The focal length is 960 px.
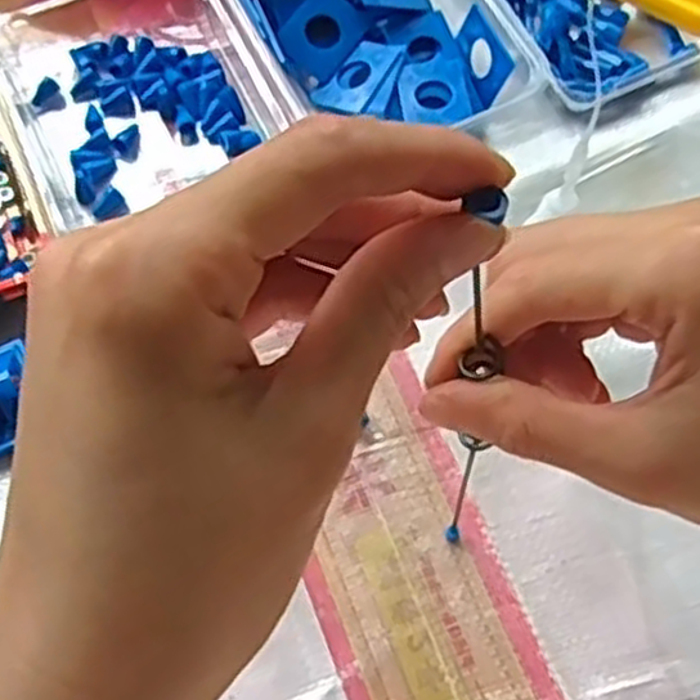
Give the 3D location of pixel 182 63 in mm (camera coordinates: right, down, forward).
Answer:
(-82, -141, 474)

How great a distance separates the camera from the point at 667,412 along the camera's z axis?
0.773 feet

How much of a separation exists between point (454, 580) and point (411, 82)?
9.27 inches

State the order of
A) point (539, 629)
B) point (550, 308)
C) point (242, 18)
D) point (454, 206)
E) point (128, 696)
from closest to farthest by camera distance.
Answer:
1. point (128, 696)
2. point (454, 206)
3. point (550, 308)
4. point (539, 629)
5. point (242, 18)

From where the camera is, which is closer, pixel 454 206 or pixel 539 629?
pixel 454 206

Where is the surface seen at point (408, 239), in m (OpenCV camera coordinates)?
(0.012, -0.022, 0.193)

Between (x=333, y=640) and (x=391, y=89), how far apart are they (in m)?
0.256

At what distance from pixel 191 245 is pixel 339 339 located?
0.131 ft

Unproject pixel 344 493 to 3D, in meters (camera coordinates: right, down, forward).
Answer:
(-0.002, 0.058, 0.386)

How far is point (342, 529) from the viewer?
38.2cm

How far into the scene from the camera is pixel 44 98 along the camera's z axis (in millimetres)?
473

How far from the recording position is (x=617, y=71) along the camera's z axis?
1.538ft

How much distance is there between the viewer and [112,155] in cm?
45.8

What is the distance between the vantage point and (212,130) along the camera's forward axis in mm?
461

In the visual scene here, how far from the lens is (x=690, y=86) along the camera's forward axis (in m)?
0.473

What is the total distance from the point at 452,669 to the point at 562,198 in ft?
0.599

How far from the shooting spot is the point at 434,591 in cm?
37.0

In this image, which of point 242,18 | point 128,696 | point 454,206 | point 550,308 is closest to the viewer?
point 128,696

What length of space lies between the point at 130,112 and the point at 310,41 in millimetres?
95

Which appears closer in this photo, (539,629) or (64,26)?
(539,629)

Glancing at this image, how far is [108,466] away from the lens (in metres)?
0.160

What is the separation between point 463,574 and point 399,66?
0.243 metres
